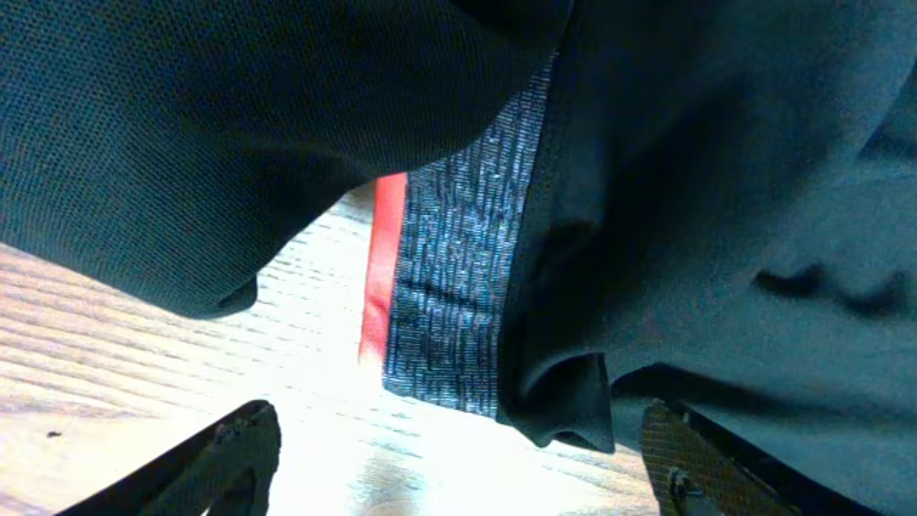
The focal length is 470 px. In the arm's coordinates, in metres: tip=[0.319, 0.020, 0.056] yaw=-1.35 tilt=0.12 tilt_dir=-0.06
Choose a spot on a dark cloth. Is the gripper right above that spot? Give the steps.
Dark cloth: at (714, 260)
Going straight down, the gripper lands at: (453, 311)
Offset right in the picture ≈ 0.074 m
Offset up in the picture ≈ 0.020 m
Picture right, in the arm's axes = (cos(yaw), sin(yaw)) = (cos(-1.35), sin(-1.35)) = (0.219, -0.976)
Picture up, in the arm's axes = (-sin(yaw), cos(yaw)) = (0.976, 0.219)
Move = offset right × picture right + offset up × picture up = 0.074 × (0.219, -0.976) + 0.020 × (0.976, 0.219) = (0.036, -0.068) m
Target = tip + move = (0.319, 0.020) + (0.036, -0.068) = (0.355, -0.048) m
Length of the move = √(0.036² + (-0.068)²) = 0.077 m
Lined up (within 0.02 m)? 0.077 ≥ 0.02, so no
